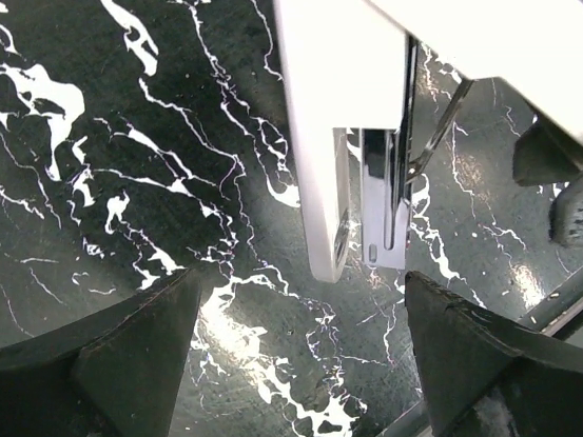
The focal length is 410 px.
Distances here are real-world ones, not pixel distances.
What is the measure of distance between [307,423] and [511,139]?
239 millimetres

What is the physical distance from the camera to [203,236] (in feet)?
0.78

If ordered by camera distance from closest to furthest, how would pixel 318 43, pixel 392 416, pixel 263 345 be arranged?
pixel 318 43
pixel 263 345
pixel 392 416

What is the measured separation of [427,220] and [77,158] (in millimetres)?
212

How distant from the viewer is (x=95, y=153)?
0.22 m

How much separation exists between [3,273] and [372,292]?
211 mm

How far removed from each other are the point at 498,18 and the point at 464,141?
212 millimetres

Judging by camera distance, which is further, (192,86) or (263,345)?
(263,345)

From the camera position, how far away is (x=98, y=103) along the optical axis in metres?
0.22

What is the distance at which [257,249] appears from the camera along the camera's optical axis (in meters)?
0.25

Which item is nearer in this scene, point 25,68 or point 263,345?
point 25,68

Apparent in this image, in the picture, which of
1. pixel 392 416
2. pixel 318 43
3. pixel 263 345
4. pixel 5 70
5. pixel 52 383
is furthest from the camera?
pixel 392 416

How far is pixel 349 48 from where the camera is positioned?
87 millimetres

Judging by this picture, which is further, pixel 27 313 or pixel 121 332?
pixel 27 313

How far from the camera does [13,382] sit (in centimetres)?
5.6

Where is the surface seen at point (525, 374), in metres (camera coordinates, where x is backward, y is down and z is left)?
(-0.067, 0.026, -0.040)

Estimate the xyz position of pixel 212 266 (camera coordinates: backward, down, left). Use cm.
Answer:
(-24.1, 2.8, 4.6)

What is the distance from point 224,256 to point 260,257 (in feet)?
0.07

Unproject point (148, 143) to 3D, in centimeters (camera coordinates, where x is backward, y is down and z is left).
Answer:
(-22.4, -4.0, 7.7)

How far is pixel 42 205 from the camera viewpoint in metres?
0.22

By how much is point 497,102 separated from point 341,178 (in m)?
0.21

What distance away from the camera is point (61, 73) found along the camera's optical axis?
210mm

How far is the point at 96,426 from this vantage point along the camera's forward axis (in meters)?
0.08
